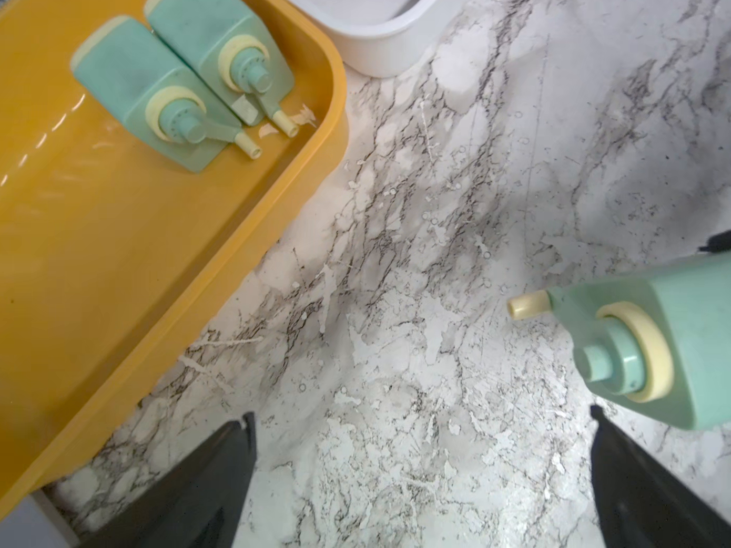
If the camera pans steadily, which direction, right or left, keeps the mint green sharpener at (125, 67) in view the longest? Format: JSON
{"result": "left"}
To move the mint green sharpener away from the middle of the image, do I slide it right or left? Format: JSON
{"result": "left"}
